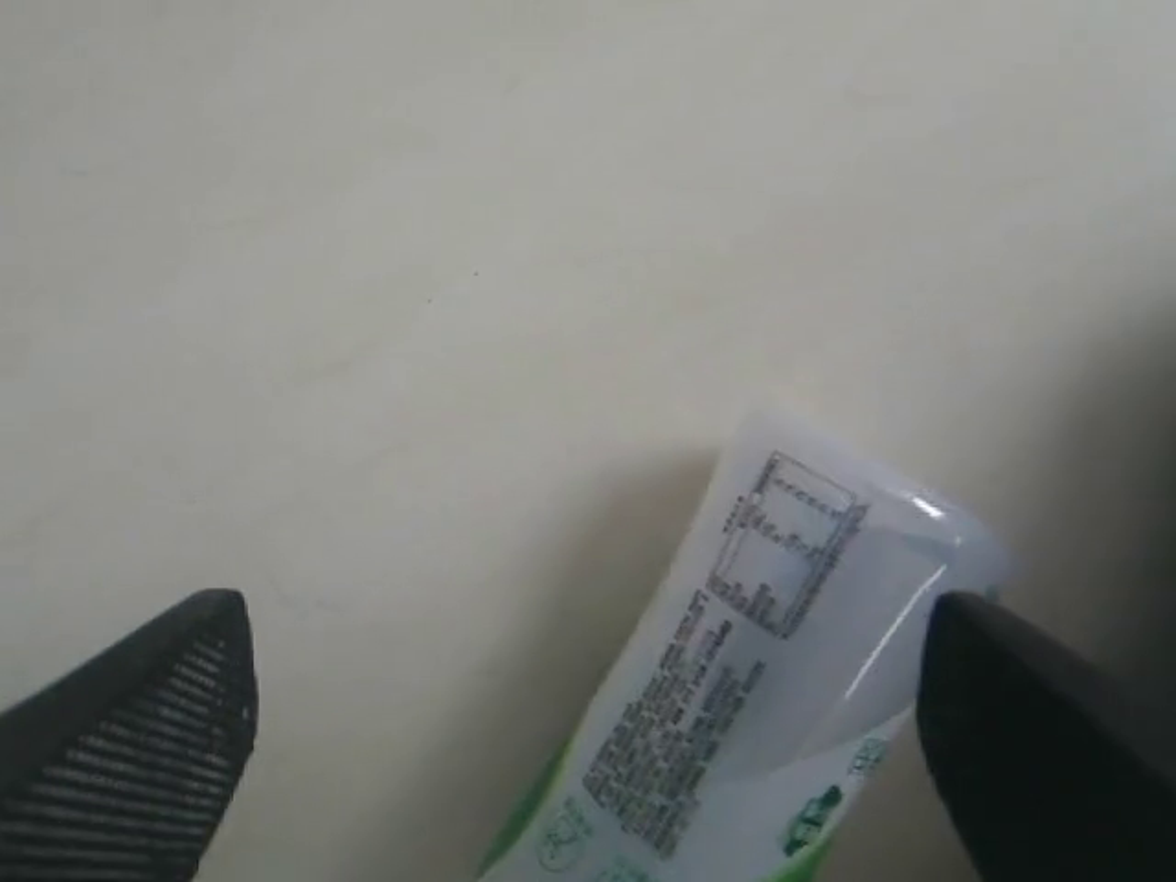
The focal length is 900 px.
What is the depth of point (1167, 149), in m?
0.24
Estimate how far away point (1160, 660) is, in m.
0.23
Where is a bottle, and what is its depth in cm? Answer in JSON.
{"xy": [772, 678], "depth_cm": 18.2}
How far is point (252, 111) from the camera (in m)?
0.26
